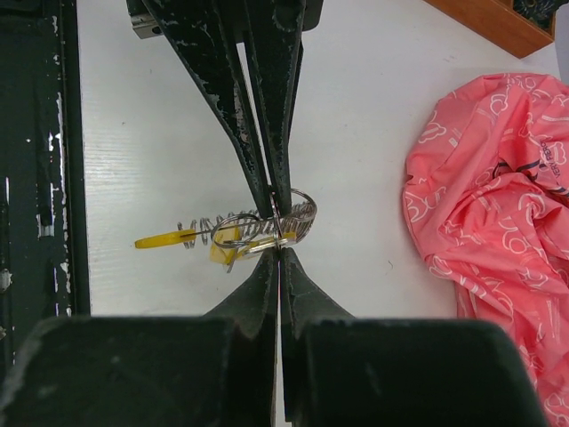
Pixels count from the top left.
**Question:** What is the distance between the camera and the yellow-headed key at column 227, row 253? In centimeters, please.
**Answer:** approximately 16.1 centimeters

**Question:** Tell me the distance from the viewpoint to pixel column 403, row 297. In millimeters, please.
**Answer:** approximately 401 millimeters

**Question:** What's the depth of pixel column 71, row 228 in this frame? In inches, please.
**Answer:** approximately 11.2 inches

